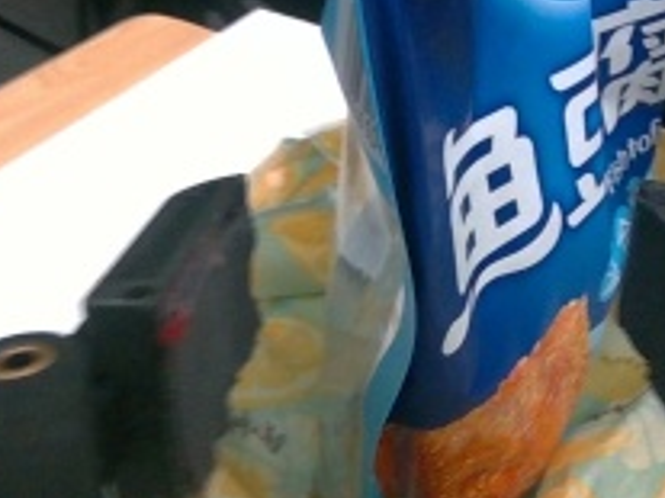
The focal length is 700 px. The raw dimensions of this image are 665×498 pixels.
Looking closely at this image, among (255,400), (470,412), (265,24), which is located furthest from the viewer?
(265,24)

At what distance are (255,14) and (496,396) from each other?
1.261 feet

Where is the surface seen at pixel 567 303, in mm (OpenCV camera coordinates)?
(54, 13, 159)

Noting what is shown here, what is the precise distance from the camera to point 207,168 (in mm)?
356

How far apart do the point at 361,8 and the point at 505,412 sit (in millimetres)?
95

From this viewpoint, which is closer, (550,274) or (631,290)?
(631,290)

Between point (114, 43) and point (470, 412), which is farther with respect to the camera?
point (114, 43)

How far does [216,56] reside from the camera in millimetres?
432

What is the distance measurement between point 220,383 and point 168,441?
0.041 feet

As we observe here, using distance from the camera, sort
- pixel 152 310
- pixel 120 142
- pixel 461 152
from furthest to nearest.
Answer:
pixel 120 142, pixel 461 152, pixel 152 310

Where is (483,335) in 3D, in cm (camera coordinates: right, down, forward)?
(3.0, 1.7, 13.6)

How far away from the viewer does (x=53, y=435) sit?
0.059m

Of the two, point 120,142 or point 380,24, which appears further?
point 120,142

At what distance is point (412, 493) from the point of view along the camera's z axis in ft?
0.526

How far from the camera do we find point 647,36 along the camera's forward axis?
0.556ft

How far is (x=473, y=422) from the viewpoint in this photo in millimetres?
145

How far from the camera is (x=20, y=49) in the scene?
1599mm

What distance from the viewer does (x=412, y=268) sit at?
118mm

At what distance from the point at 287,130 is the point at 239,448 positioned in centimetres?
21.0

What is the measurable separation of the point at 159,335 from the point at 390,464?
9.7 cm

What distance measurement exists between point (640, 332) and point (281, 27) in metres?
0.403

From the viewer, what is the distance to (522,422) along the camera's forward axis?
163 millimetres

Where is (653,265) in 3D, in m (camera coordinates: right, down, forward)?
(0.043, 0.002, 0.092)
